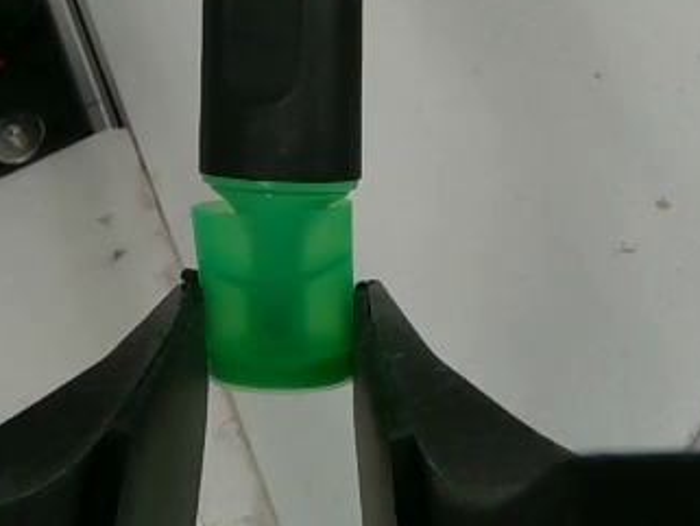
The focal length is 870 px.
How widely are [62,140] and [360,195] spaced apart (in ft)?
0.516

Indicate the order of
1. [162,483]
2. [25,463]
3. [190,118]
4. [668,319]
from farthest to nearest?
[190,118], [668,319], [162,483], [25,463]

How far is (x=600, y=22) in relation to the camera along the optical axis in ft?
1.364

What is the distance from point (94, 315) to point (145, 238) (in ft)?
0.138

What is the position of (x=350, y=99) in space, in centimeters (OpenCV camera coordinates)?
(0.0, -2.6, 13.3)

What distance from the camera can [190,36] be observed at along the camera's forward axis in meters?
0.444

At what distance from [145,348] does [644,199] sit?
31.7 centimetres

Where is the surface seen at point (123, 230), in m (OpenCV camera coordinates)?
(-0.109, -0.016, 0.410)

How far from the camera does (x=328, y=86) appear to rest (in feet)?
0.425

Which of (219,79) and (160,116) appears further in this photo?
(160,116)

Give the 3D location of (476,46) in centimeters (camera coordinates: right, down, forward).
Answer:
(6.2, -10.7, 42.0)

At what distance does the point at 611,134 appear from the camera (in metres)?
0.396

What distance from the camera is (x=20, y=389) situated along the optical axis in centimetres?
39.0

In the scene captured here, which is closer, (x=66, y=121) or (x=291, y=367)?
(x=291, y=367)

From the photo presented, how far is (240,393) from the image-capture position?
0.379 meters

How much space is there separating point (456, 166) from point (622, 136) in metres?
0.076

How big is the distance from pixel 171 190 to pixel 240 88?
29.5cm

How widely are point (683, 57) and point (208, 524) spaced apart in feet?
0.982

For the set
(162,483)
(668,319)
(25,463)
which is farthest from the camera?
(668,319)

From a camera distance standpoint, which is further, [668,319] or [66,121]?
[66,121]

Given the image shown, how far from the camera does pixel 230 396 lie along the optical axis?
1.238 ft

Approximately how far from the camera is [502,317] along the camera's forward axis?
0.374 metres

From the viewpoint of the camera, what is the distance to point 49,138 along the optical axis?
0.431 m
